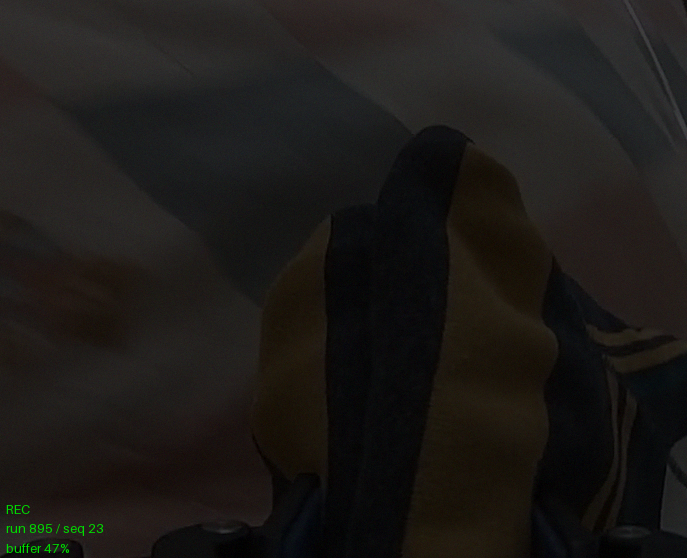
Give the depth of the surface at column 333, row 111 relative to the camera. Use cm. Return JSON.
{"answer_cm": 35.3}
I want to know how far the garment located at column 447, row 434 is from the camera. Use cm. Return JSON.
{"answer_cm": 12.0}
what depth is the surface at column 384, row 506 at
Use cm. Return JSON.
{"answer_cm": 11.5}
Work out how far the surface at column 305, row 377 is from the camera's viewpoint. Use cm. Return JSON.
{"answer_cm": 13.9}
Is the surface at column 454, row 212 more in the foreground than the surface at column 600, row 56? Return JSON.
{"answer": true}
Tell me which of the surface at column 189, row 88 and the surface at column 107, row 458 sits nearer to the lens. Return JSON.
{"answer": "surface at column 107, row 458"}
